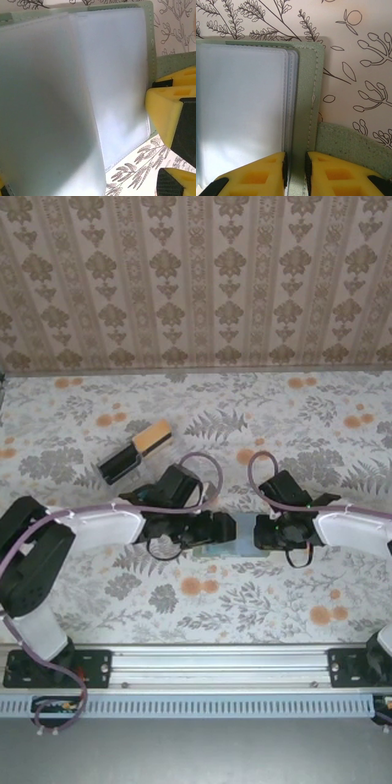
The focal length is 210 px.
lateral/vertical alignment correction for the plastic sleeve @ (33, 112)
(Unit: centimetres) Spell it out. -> Left by two centimetres, then up by three centimetres.
